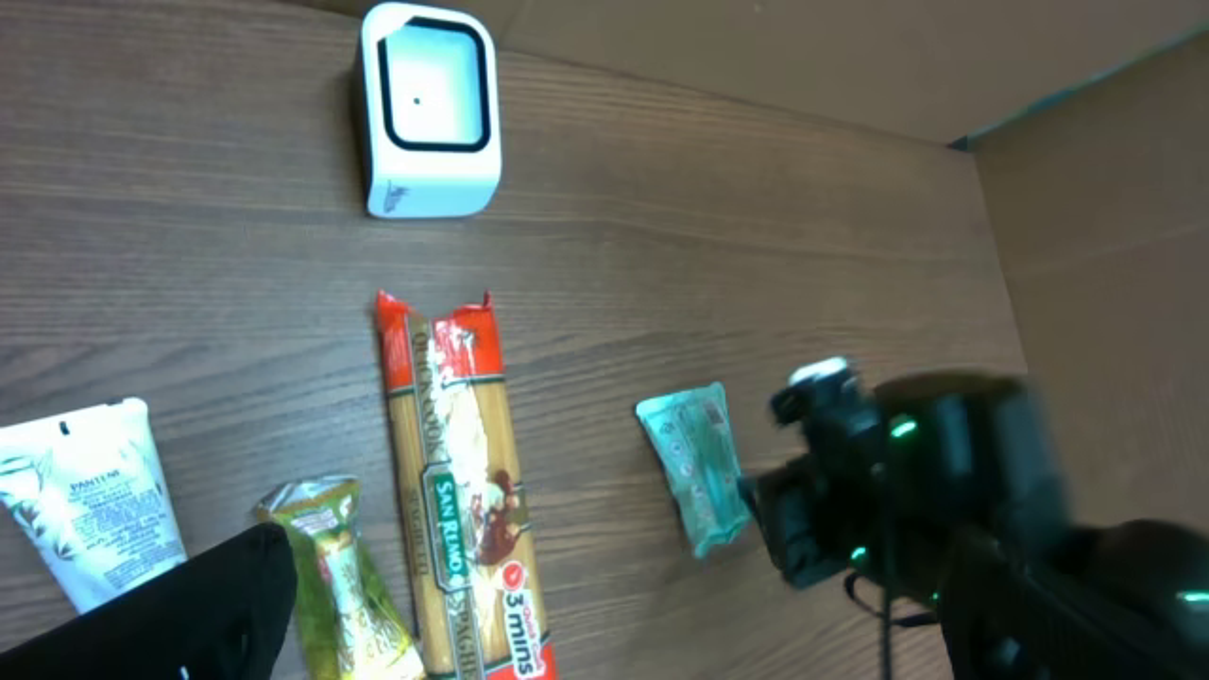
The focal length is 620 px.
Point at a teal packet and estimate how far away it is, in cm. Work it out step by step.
Position in the image: (686, 416)
Edges: (676, 393), (735, 536)
Size in pixels = sqrt((735 - 676)^2 + (536 - 393)^2) = 155 px
True size ≈ 13.6 cm
Depth = focal length * true size / size in pixels = 620 * 13.6 / 155 = 54.4 cm
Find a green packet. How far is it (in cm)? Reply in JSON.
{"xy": [359, 648], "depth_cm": 33.4}
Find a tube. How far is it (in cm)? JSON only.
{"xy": [85, 501], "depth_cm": 30.4}
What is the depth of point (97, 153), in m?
0.37
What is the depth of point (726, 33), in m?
0.56
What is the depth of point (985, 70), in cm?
67.9
